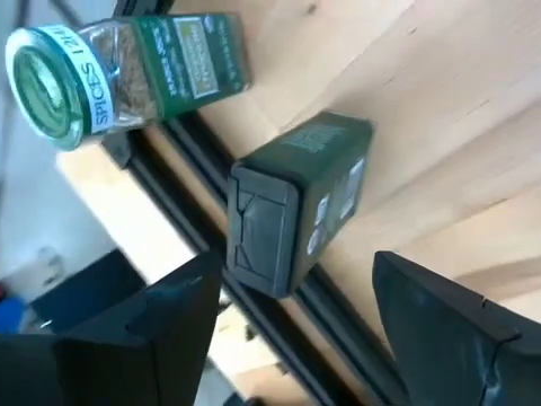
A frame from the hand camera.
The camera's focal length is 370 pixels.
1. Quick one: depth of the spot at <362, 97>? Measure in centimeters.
Approx. 18.2 cm.
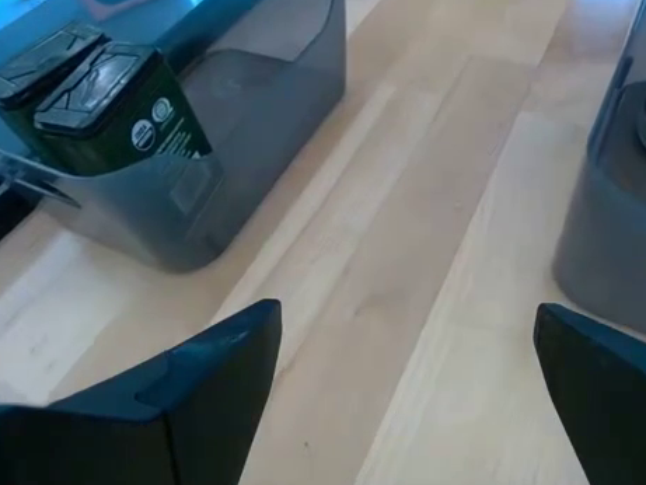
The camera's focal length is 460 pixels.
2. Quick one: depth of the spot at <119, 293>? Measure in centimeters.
Approx. 24.0 cm.
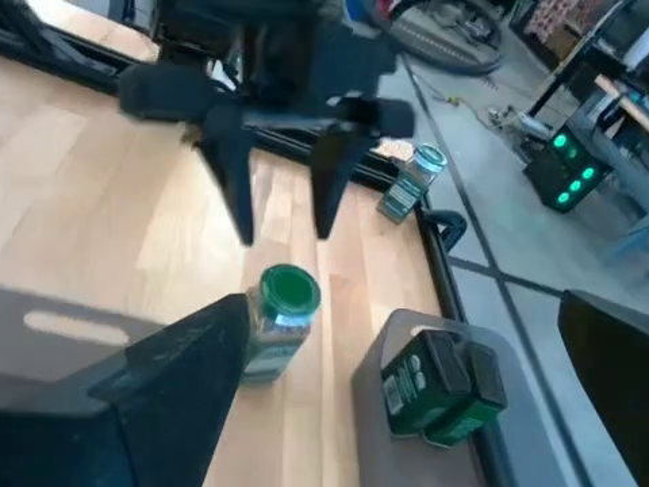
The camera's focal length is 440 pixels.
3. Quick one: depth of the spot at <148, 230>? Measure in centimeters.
Approx. 42.8 cm.
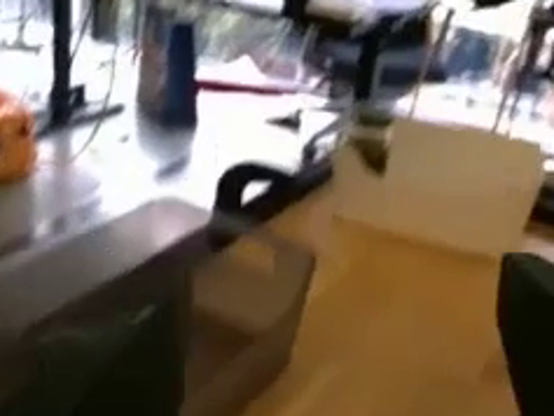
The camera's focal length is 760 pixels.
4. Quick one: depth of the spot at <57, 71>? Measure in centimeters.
Approx. 303.4 cm.
